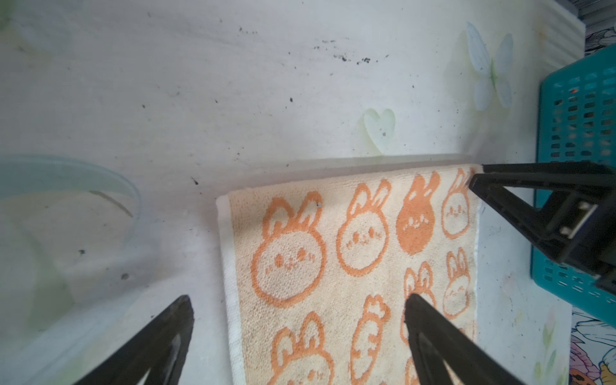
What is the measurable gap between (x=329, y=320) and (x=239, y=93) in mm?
148

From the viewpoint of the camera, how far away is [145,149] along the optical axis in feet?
0.335

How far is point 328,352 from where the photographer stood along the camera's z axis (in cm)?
14.9

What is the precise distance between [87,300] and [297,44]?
0.163 m

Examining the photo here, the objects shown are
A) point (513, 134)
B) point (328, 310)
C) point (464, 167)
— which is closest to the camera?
point (328, 310)

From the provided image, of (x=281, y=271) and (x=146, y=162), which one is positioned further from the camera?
(x=281, y=271)

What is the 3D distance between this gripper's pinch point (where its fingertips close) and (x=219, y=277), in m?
0.051

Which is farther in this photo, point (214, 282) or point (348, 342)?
point (348, 342)

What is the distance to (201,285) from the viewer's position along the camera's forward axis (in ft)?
0.379

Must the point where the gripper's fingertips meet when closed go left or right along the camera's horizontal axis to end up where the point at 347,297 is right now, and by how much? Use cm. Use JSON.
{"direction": "right", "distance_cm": 3.5}

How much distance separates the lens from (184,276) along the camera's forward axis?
0.112 m

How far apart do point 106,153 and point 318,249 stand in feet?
0.395

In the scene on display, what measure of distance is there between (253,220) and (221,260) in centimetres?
2.7

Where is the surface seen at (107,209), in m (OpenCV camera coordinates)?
(-0.086, 0.010, 0.097)

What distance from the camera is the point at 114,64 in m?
0.096

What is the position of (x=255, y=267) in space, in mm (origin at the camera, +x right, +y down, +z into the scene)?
(-26, 45, 126)

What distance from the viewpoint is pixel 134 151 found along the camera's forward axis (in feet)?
0.329

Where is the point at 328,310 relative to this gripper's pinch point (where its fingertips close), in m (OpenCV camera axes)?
(0.020, 0.029, 0.053)

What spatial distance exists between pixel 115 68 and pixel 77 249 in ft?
0.248

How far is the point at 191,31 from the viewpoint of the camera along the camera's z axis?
4.26 inches

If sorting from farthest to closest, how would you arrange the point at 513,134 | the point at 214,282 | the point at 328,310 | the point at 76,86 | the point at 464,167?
the point at 513,134 → the point at 464,167 → the point at 328,310 → the point at 214,282 → the point at 76,86

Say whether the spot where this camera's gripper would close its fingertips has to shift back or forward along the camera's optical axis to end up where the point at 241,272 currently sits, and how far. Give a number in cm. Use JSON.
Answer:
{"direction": "forward", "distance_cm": 3.0}

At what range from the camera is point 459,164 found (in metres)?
0.210

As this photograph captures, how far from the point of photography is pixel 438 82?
19.8cm

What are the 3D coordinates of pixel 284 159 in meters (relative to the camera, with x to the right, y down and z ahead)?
(-0.010, -0.015, 0.134)

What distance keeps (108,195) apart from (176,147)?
1.36 inches

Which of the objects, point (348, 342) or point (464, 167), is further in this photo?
point (464, 167)
